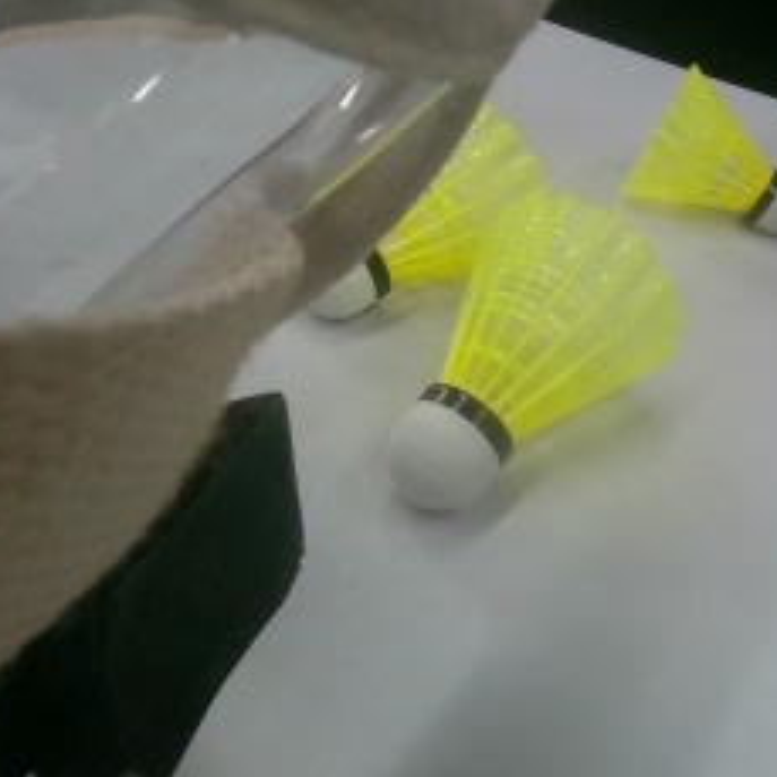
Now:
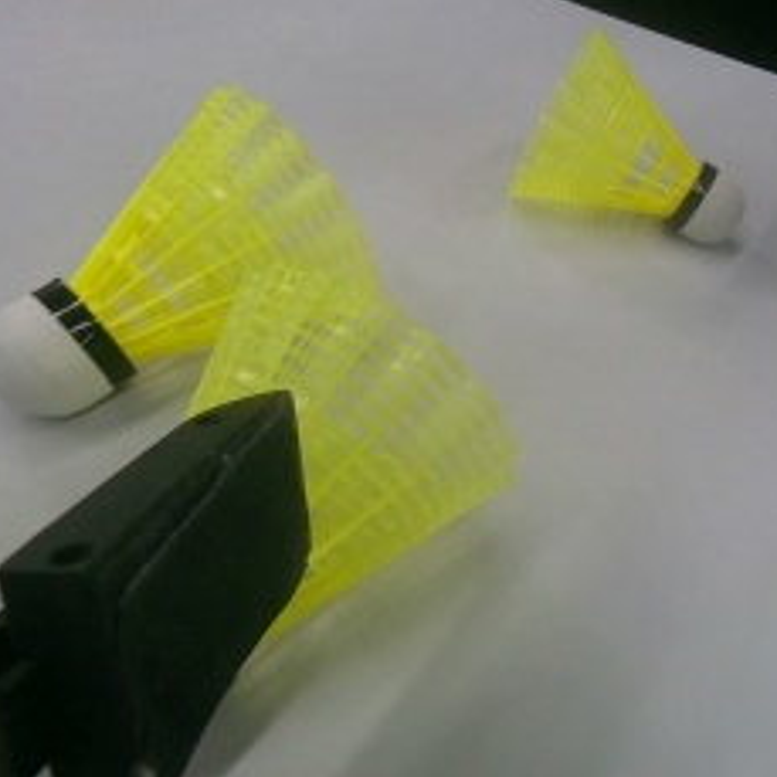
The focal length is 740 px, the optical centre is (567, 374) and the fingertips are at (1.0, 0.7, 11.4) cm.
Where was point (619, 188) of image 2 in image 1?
[710, 188]
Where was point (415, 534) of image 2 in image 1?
[619, 375]
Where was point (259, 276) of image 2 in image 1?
[518, 204]
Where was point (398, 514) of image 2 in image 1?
[613, 355]
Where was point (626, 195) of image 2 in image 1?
[714, 193]
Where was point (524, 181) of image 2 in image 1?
[635, 181]
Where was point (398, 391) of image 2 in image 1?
[622, 267]
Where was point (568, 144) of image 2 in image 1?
[674, 151]
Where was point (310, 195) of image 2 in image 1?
[520, 166]
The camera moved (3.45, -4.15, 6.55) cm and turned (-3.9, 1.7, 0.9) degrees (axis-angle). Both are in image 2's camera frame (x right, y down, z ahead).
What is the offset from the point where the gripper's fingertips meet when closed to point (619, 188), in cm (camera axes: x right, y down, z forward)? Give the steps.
Same point in image 1: (710, 188)
Lens distortion: small
With the camera's turn undone = (710, 188) rotated by (3.9, -1.7, -0.9) degrees = (687, 132)
Disparity in x = 687 - 619 = 68 px
Pixels from centre = 687 - 567 = 120 px
Depth = (focal length * move right - pixels from centre * move ahead) / disparity = (740 * 3.45 - 120 * 6.55) / 68 = (2553 - 786) / 68 = 1767 / 68 = 26.0 cm
Right of the camera = (x - centre x) * depth / focal length = (619 - 567) * 26.0 / 740 = 1.8 cm
Down from the camera = (y - centre y) * depth / focal length = (188 - 374) * 26.0 / 740 = -6.5 cm
Offset = (right, down, depth) - fingertips = (1.8, -6.5, 26.0) - (1.0, 0.7, 11.4) = (0.8, -7.2, 14.6) cm
If I closed now, would that point be between the fingertips? no
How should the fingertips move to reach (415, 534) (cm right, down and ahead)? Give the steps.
Same point in image 1: (619, 375)
Lens distortion: small
With the camera's turn undone = (619, 375) rotated by (3.9, -1.7, -0.9) degrees = (597, 324)
Disparity in y = 324 - 534 = -210 px
Pixels from centre = 324 - 374 = -50 px
Depth = (focal length * move down - pixels from centre * move ahead) / disparity = (740 * (-4.15) - (-50) * 6.55) / (-210) = (-3071 - (-327.5)) / (-210) = -2743.5 / (-210) = 13.1 cm
Right of the camera = (x - centre x) * depth / focal length = (415 - 567) * 13.1 / 740 = -2.7 cm
Down from the camera = (y - centre y) * depth / focal length = (534 - 374) * 13.1 / 740 = 2.8 cm
Offset = (right, down, depth) - fingertips = (-2.7, 2.8, 13.1) - (1.0, 0.7, 11.4) = (-3.7, 2.1, 1.7) cm
If I closed now, would that point be between the fingertips? no
